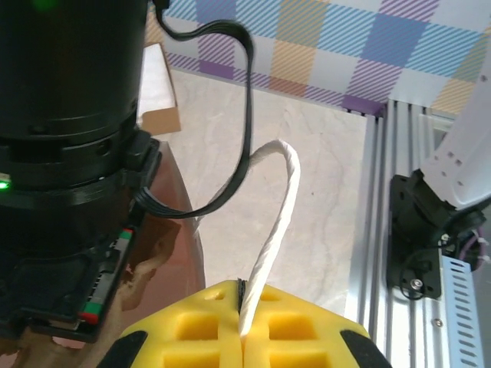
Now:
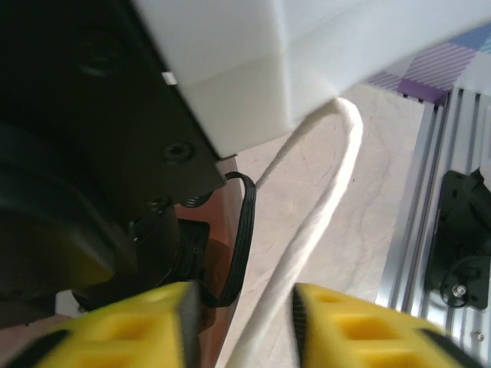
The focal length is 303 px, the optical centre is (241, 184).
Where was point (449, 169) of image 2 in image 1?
[394, 173]
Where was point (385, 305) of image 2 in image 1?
[355, 307]
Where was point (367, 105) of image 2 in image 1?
[316, 122]
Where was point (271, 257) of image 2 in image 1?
[244, 277]
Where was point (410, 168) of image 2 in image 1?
[361, 176]
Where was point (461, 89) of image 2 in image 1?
[395, 101]
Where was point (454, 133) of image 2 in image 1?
[395, 140]
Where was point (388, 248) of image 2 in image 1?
[351, 253]
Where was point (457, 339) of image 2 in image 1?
[420, 327]
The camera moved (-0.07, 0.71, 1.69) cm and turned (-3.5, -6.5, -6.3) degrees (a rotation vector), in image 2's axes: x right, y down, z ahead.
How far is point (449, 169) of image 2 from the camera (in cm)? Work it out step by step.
Same point in image 1: (394, 173)
Lens distortion: small
With the camera's turn undone = (394, 173) rotated by (3.5, 6.5, 6.3) degrees = (442, 173)
Shift in x = 442 - 449 = -7 px, too small to triangulate
Depth by eye ≈ 47.6 cm
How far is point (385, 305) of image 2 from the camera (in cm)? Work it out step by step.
Same point in image 1: (355, 307)
Lens distortion: small
With the camera's turn undone = (355, 307) rotated by (3.5, 6.5, 6.3) degrees = (379, 305)
Shift in x = 379 - 385 = -6 px, too small to triangulate
Depth by eye ≈ 36.9 cm
